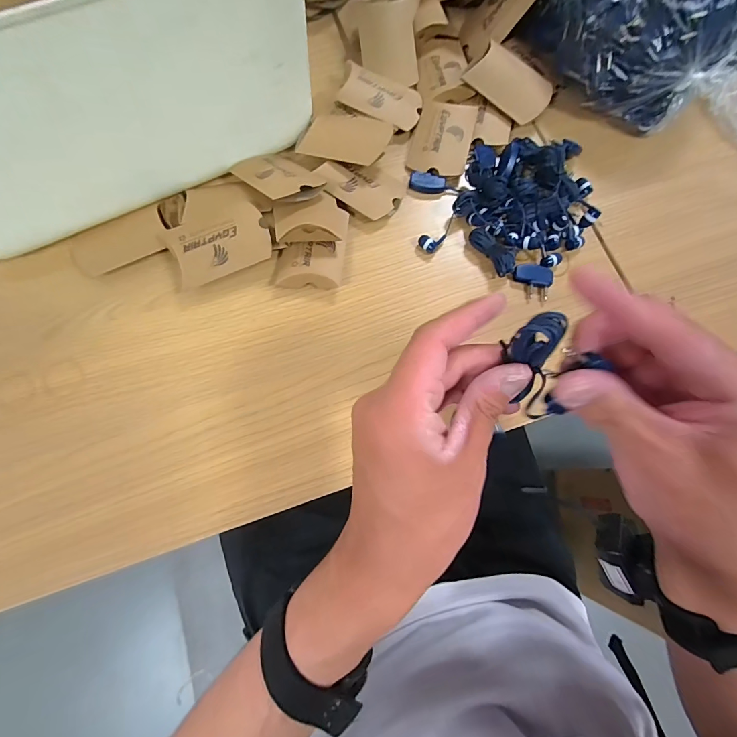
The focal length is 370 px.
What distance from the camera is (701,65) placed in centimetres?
33.7

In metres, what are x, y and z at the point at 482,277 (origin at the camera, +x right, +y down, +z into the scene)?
(0.106, -0.084, 0.346)

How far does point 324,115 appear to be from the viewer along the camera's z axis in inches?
14.90

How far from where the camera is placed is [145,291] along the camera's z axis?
0.335 m

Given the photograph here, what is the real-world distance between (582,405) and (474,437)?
5.0 cm

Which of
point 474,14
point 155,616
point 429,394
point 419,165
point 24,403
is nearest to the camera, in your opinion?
point 429,394

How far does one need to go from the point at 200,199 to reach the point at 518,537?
487 millimetres

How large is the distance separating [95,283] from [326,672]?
1.159 feet

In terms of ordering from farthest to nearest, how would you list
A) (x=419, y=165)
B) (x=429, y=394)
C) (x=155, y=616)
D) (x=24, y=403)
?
(x=155, y=616)
(x=419, y=165)
(x=24, y=403)
(x=429, y=394)

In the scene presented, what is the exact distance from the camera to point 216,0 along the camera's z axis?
251 millimetres

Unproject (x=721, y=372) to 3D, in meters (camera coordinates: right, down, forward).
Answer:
(0.146, 0.002, 0.154)

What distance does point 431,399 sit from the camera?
166mm

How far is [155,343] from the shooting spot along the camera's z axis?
0.324 metres

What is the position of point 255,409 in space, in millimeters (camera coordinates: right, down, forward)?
(-93, 34, 308)

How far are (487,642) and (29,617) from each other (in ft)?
4.936

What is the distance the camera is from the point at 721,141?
0.413 metres

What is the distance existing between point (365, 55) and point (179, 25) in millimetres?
217

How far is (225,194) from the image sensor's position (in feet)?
1.113

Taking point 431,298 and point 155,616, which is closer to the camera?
point 431,298

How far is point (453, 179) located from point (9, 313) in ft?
1.408

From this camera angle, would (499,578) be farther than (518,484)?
No

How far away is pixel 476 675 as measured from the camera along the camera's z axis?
315mm
